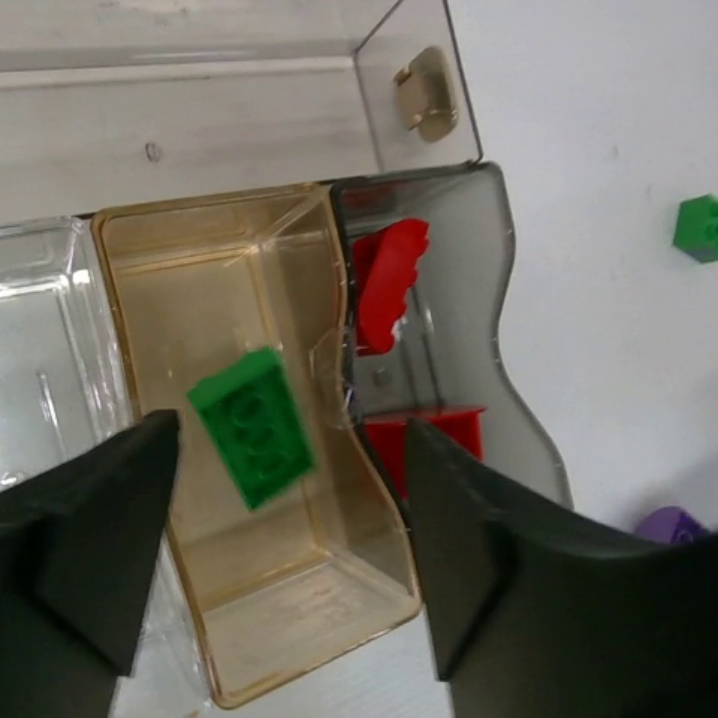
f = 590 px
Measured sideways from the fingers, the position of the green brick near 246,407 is 0.018 m left.
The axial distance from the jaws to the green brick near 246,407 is 0.040 m.
